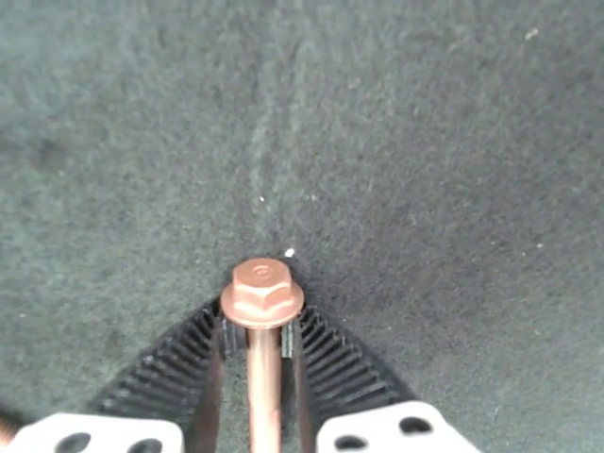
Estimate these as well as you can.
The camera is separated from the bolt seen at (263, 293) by 11 centimeters.
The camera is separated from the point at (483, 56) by 9 centimeters.
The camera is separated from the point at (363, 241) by 11 centimeters.
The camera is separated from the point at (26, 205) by 11 centimeters.
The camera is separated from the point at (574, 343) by 13 centimeters.
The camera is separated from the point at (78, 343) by 13 centimeters.
